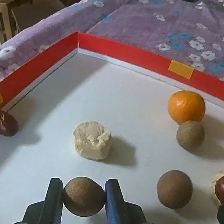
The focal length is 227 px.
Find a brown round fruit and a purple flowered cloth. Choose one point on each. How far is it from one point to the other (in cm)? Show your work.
Brown round fruit: pixel (83, 196), depth ≈ 10.6 cm
Purple flowered cloth: pixel (159, 17), depth ≈ 34.0 cm
Gap in the image plane ≈ 26.5 cm
Depth gap = 34.0 - 10.6 = 23.4 cm
Distance = √(gap in the image plane² + depth gap²) = √(26.5² + 23.4²) = 35.4 cm
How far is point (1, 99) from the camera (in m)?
0.182
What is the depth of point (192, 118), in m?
0.166
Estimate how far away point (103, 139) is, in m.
0.152
